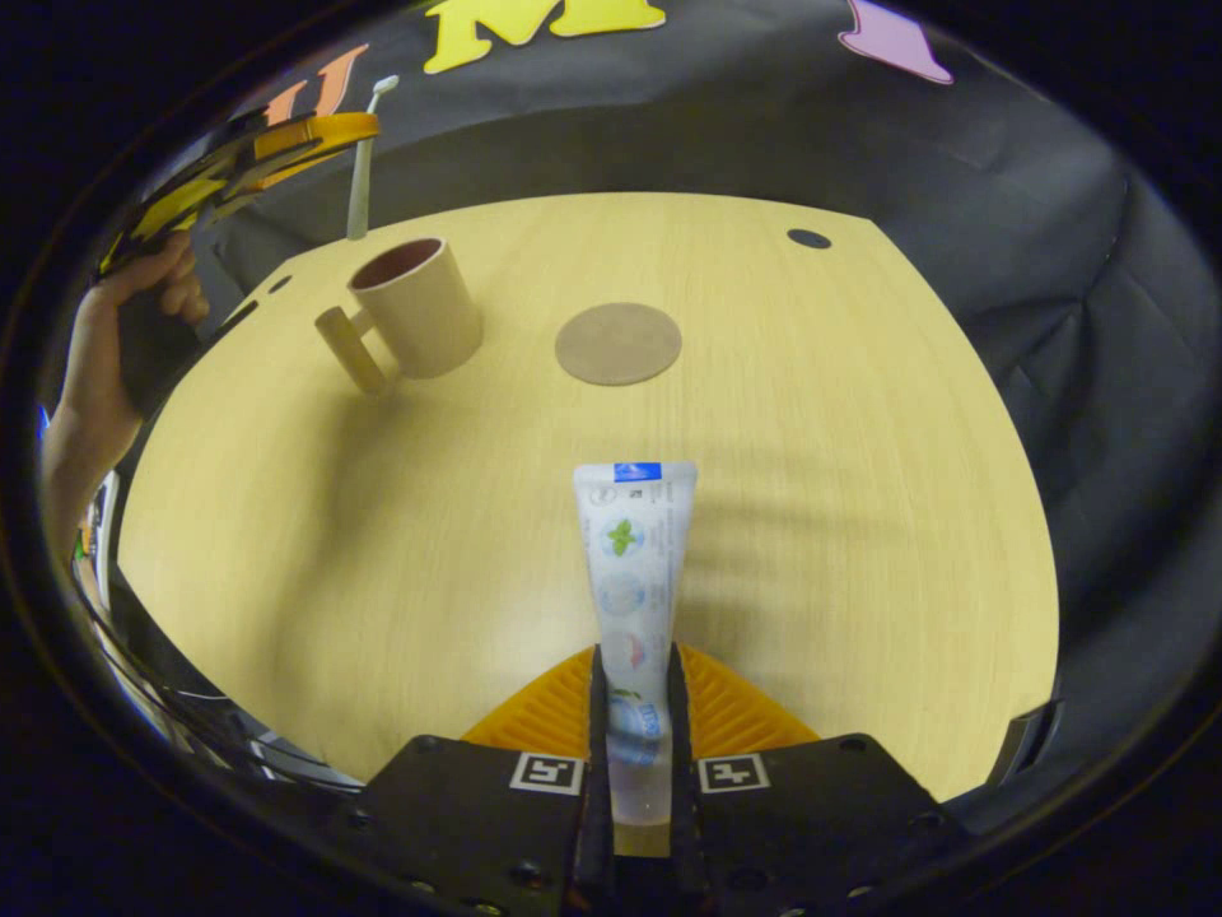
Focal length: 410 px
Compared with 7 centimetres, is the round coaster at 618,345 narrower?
no

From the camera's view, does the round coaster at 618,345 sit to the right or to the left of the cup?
right

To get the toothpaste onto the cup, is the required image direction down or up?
up

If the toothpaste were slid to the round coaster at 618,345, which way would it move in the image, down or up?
up

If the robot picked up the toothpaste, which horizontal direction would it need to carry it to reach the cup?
left

